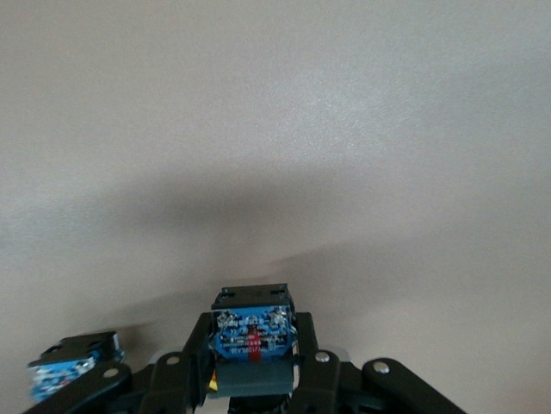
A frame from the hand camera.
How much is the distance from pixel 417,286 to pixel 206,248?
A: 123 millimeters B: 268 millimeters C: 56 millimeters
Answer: A
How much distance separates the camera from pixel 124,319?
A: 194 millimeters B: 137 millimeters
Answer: A
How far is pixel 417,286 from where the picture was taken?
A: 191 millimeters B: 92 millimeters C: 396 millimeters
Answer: A
